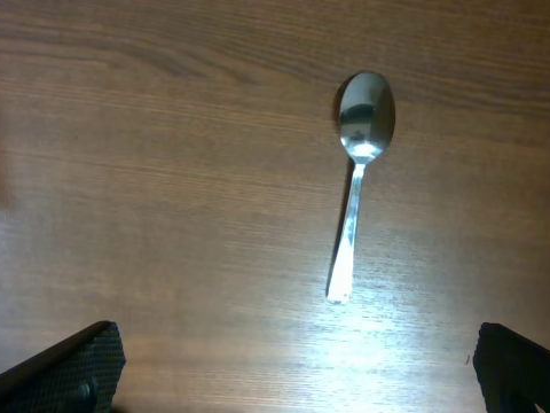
**Need the vertical delta between the gripper's pointing axis and the spoon @ 368,102 in gripper coordinates.**
2.7 centimeters up

**How far laterally do the gripper fingers have to travel to be aligned with the spoon @ 368,102?**
5.2 centimeters to the right

